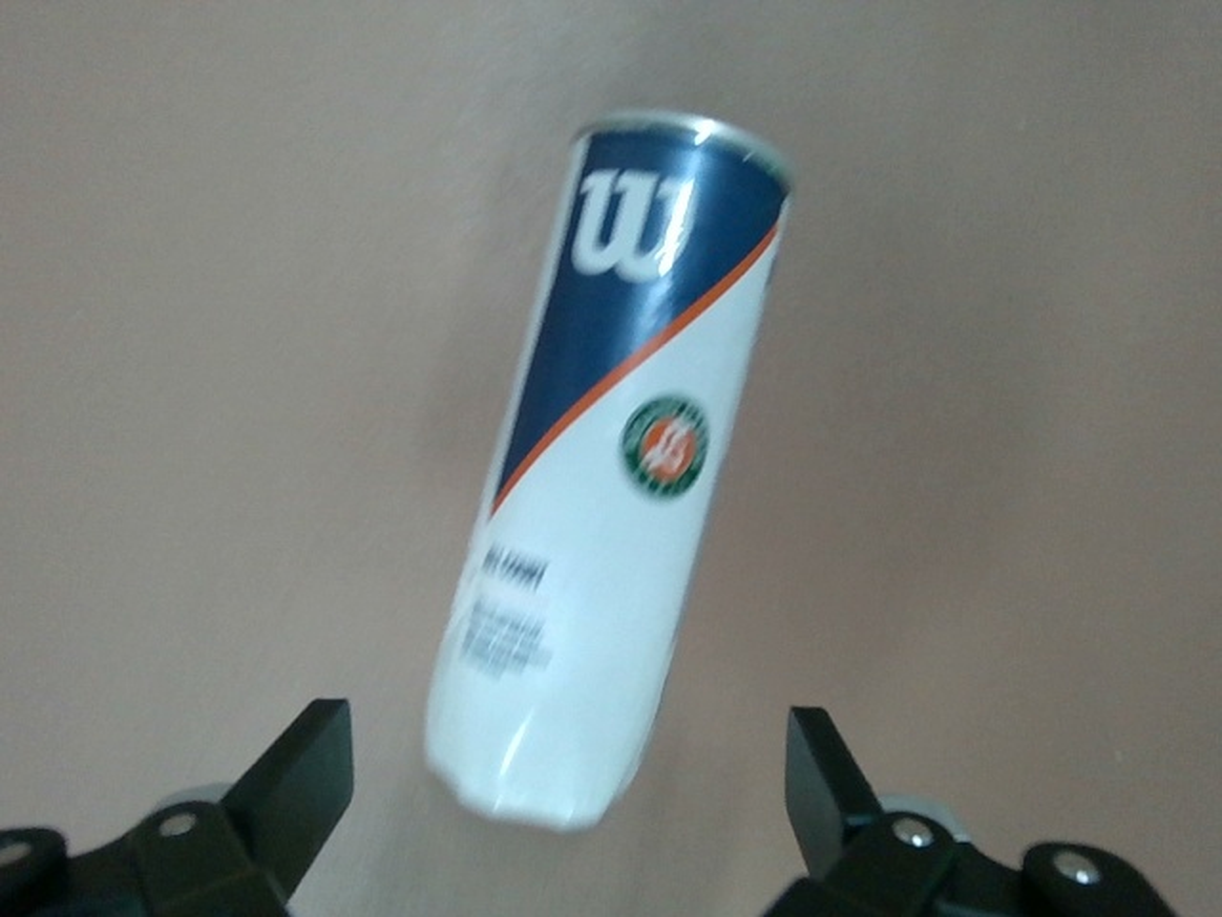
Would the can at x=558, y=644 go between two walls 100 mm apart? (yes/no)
Yes.
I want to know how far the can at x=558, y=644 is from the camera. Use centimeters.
20.9
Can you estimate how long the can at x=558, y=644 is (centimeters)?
20.7
